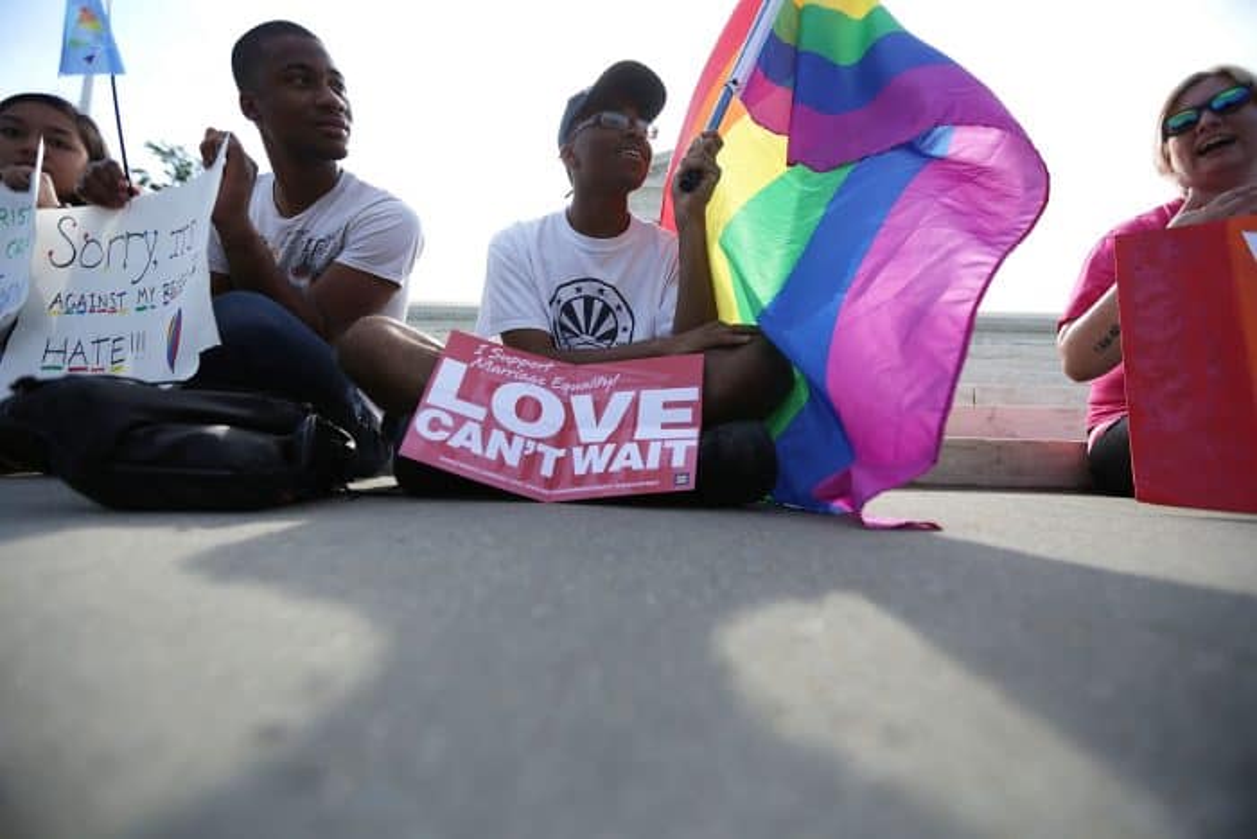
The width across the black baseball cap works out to 0.15 m.
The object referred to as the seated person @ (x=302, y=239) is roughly 0.92 m long.
